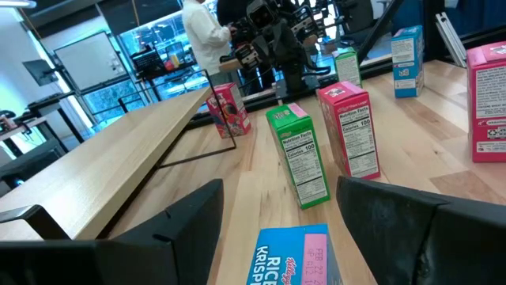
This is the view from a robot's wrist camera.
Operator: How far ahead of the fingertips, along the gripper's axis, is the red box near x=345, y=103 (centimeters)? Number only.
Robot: 20.5
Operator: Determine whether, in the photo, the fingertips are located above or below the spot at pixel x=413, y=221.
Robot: Above.
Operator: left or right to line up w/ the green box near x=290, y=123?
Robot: right
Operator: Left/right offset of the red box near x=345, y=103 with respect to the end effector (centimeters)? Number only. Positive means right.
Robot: 9.5
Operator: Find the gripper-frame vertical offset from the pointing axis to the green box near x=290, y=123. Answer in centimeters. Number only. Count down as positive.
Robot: 2.1
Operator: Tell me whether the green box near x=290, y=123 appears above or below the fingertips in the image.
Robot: Above.
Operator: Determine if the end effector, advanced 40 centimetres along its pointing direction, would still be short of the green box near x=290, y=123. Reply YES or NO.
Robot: NO.
